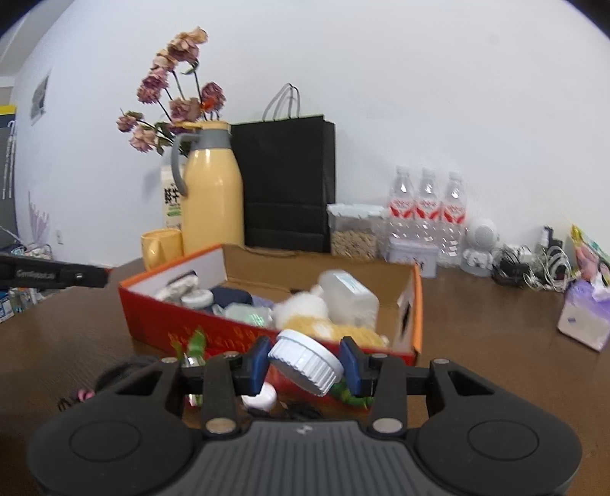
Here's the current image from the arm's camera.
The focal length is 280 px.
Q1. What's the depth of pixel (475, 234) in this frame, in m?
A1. 0.550 m.

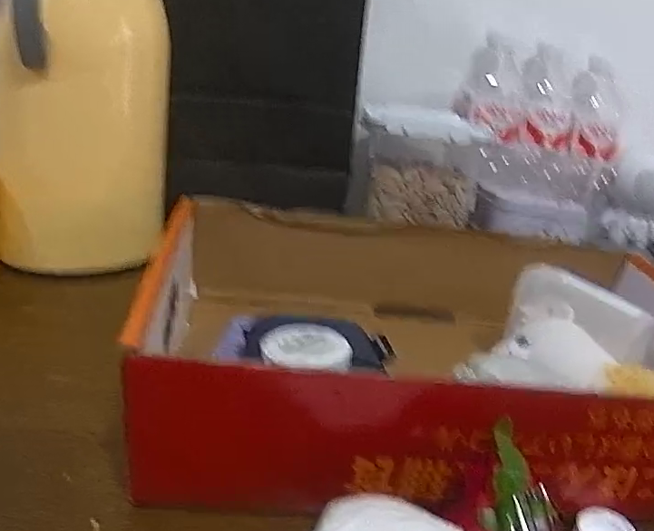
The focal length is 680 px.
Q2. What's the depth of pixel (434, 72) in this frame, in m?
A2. 0.723 m.

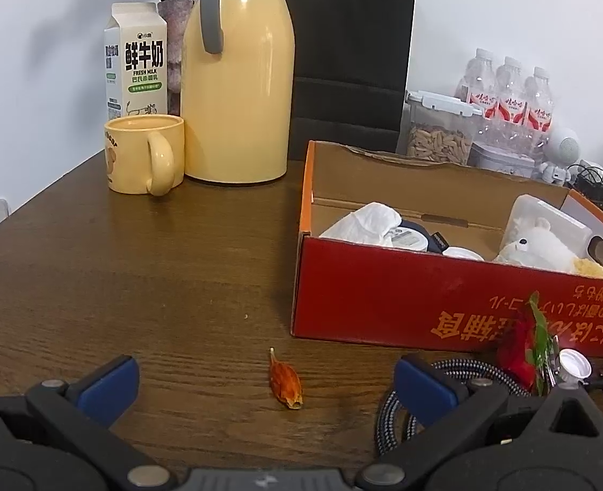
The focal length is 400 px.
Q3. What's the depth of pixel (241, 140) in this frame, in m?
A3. 0.448 m.

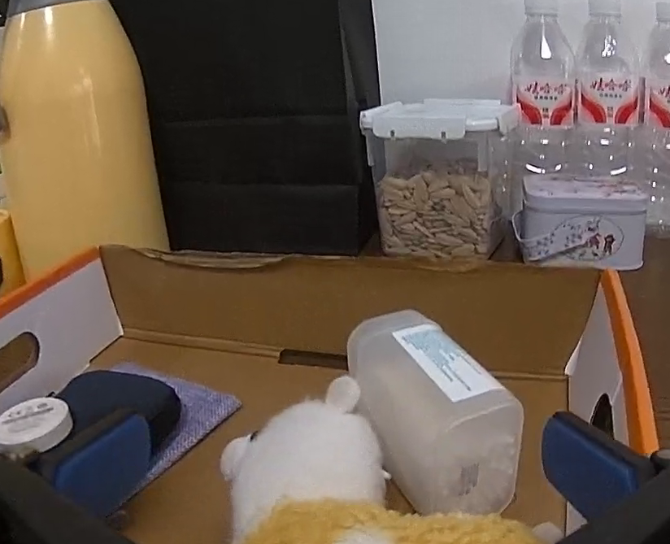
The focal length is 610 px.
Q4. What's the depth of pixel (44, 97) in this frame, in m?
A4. 0.420 m.

